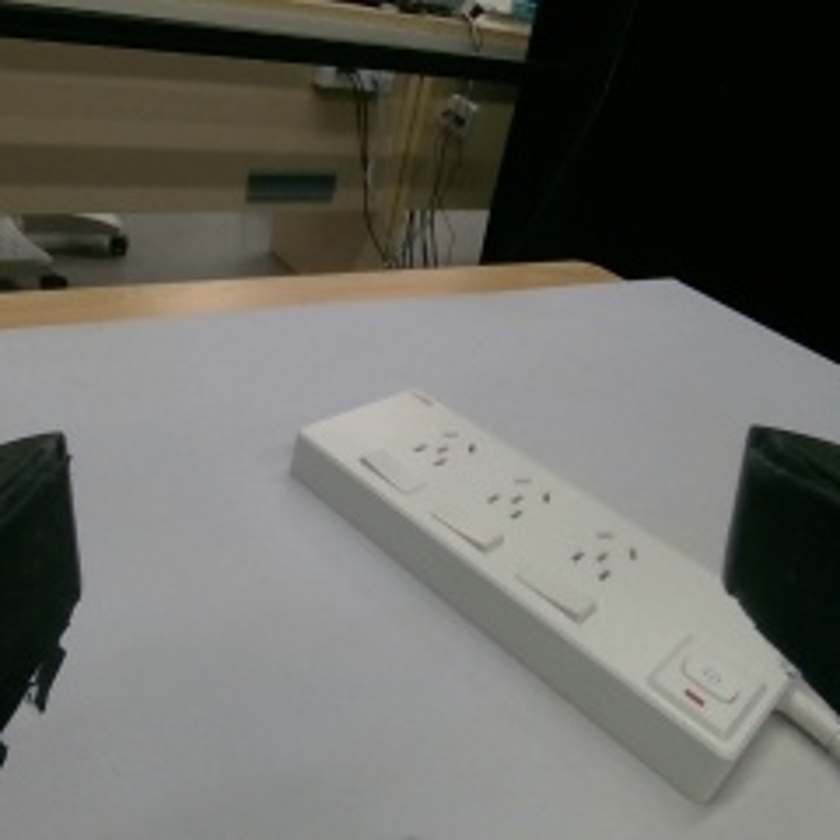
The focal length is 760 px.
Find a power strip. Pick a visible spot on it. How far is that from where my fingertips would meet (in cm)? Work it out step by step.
Where the fingertips would meet: at (384, 470), depth ≈ 11.4 cm
Power strip: at (614, 617), depth ≈ 28.3 cm
Ahead = object depth - fingertip depth = 28.3 - 11.4 = 16.9 cm
Right of the fingertips ≈ 10.0 cm
Down from the fingertips ≈ 6.6 cm
Straight-line distance = √(ahead² + right² + down²) = √(16.9² + 10.0² + 6.6²) = 20.7 cm
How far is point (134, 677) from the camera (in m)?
0.260
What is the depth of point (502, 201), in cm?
163.5
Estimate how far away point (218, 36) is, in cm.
112.4
